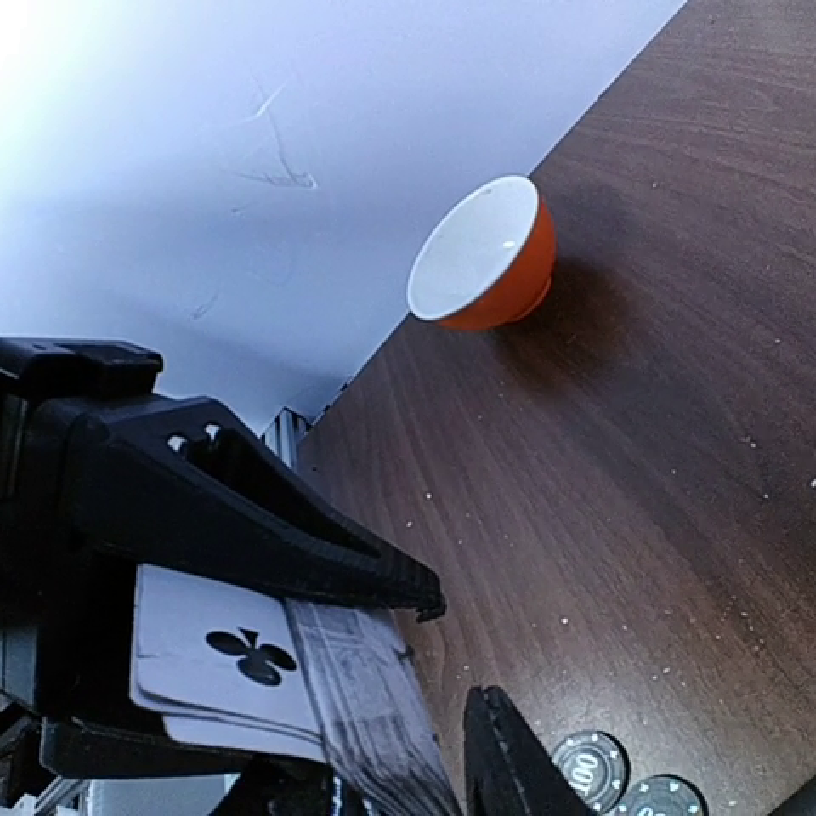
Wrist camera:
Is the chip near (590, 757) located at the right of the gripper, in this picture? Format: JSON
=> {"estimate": true}
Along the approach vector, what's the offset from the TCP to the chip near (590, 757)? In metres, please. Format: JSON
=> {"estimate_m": 0.060}
